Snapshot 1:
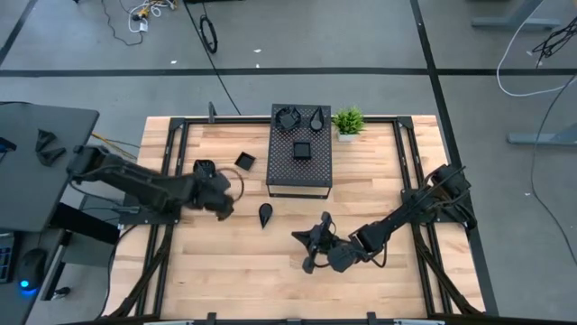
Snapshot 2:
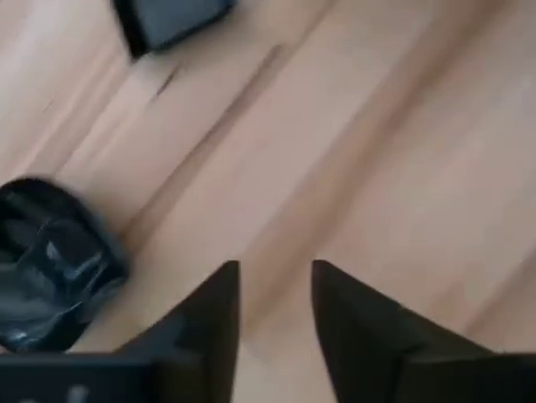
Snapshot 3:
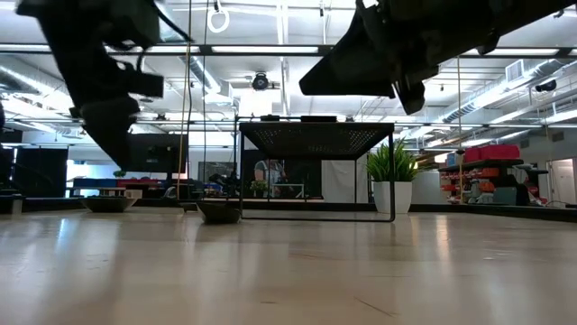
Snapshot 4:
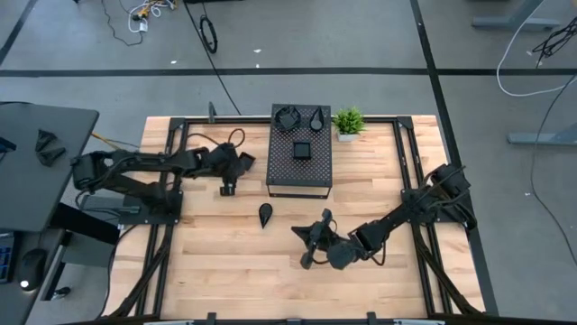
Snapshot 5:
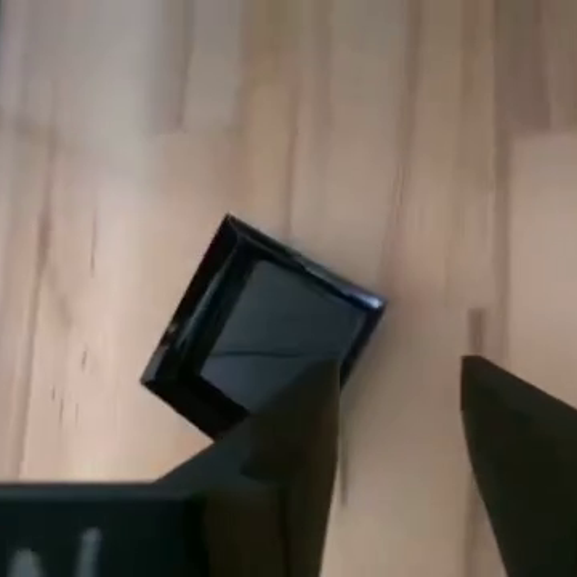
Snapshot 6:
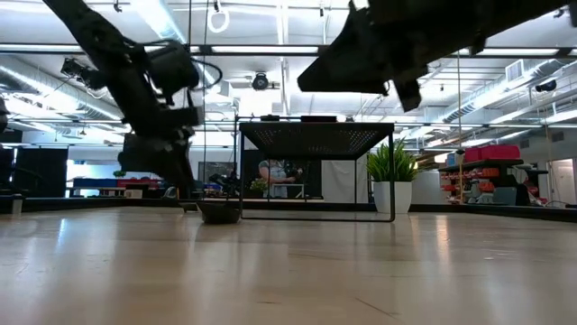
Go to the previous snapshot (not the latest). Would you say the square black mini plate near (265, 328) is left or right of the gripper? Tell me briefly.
Left, as far as I can tell.

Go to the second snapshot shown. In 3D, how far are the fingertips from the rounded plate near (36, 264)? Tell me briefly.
5.6 inches.

